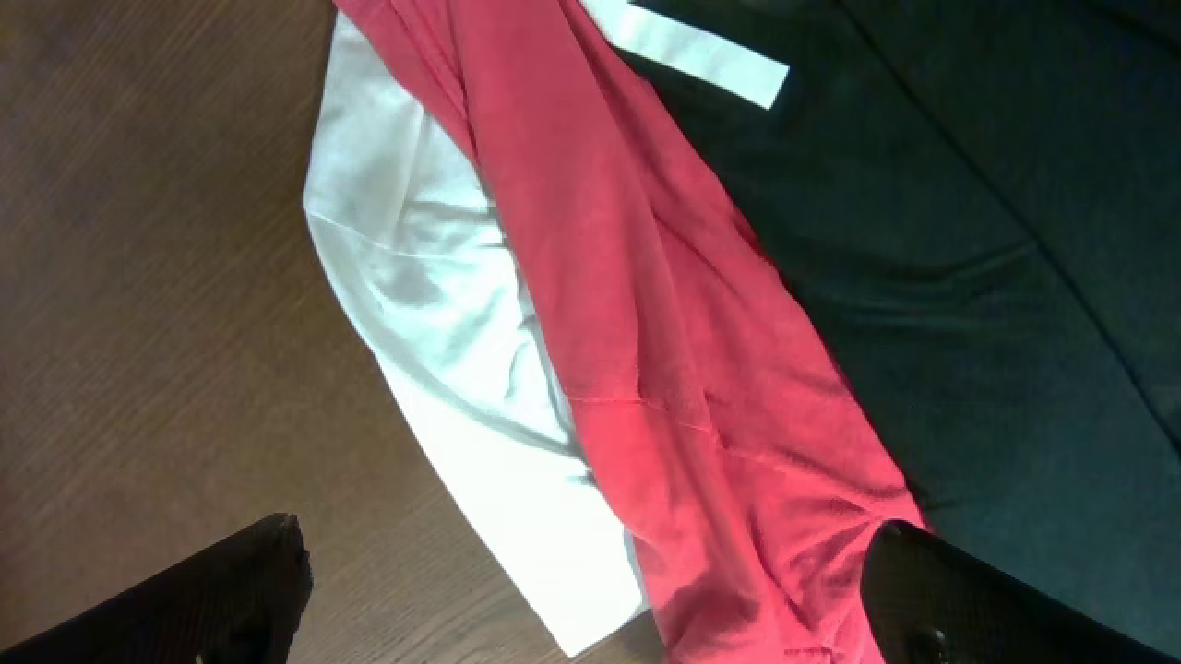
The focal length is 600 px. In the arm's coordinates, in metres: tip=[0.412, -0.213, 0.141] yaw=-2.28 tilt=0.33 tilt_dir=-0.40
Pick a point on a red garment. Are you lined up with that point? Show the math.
Red garment: pixel (748, 476)
Where the gripper would land: (622, 383)
Error right in the picture ≈ 0.048 m
Error up in the picture ≈ -0.036 m
Picture right, in the arm's axes = (cos(yaw), sin(yaw)) = (cos(-2.28), sin(-2.28)) = (-0.651, -0.759)
Picture up, in the arm's axes = (-sin(yaw), cos(yaw)) = (0.759, -0.651)
Move = error right * picture right + error up * picture up = 0.048 * (-0.651, -0.759) + (-0.036) * (0.759, -0.651) = (-0.059, -0.013) m
New position = tip + move = (0.412, -0.213) + (-0.059, -0.013) = (0.353, -0.226) m
Distance to move = sqrt((-0.059)^2 + (-0.013)^2) = 0.060 m
Lined up (within 0.02 m)? 0.060 >= 0.02, so no
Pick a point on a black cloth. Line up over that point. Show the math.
Black cloth: pixel (949, 176)
Where the gripper would land: (622, 383)
Error right in the picture ≈ 0.108 m
Error up in the picture ≈ 0.073 m
Picture right, in the arm's axes = (cos(yaw), sin(yaw)) = (cos(-2.28), sin(-2.28)) = (-0.651, -0.759)
Picture up, in the arm's axes = (-sin(yaw), cos(yaw)) = (0.759, -0.651)
Move = error right * picture right + error up * picture up = 0.108 * (-0.651, -0.759) + 0.073 * (0.759, -0.651) = (-0.015, -0.129) m
New position = tip + move = (0.412, -0.213) + (-0.015, -0.129) = (0.397, -0.342) m
Distance to move = sqrt((-0.015)^2 + (-0.129)^2) = 0.130 m
Lined up to begin with (within 0.02 m)? 0.130 >= 0.02, so no
